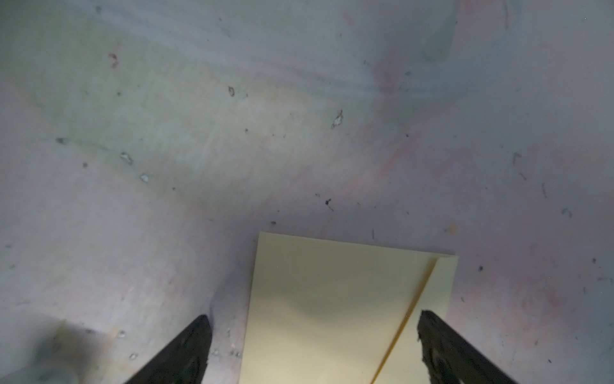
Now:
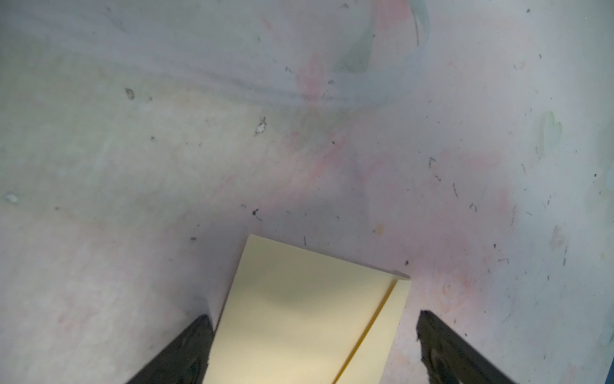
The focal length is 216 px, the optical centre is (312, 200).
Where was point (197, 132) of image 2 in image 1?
[281, 124]
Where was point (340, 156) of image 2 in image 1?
[413, 149]
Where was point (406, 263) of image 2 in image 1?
[480, 269]
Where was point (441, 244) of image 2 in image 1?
[524, 252]
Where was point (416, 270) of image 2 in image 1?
[492, 278]
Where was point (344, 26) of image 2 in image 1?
[424, 16]
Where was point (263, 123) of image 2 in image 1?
[340, 116]
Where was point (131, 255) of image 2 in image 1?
[224, 232]
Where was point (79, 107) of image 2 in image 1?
[194, 104]
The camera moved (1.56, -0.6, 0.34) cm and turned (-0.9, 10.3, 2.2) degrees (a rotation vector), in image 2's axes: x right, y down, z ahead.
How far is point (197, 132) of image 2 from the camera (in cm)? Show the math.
Same point in image 1: (281, 124)
Lens distortion: small
With the camera's turn undone = (281, 124) rotated by (0.9, -10.3, -2.2) degrees = (236, 119)
Parallax in x = 236 - 197 = 39 px
Pixels from centre = 236 - 312 = -76 px
Depth = (focal length * move right - pixels from centre * move ahead) / parallax = (216 * 1.56 - (-76) * 0.34) / 39 = (336.96 - (-25.84)) / 39 = 362.8 / 39 = 9.3 cm
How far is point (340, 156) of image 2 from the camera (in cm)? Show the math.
Same point in image 1: (413, 149)
Lens distortion: small
With the camera's turn undone = (413, 149) rotated by (0.9, -10.3, -2.2) degrees = (367, 146)
Parallax in x = 367 - 340 = 27 px
Pixels from centre = 367 - 312 = 55 px
Depth = (focal length * move right - pixels from centre * move ahead) / parallax = (216 * 1.56 - 55 * 0.34) / 27 = (336.96 - 18.7) / 27 = 318.26 / 27 = 11.8 cm
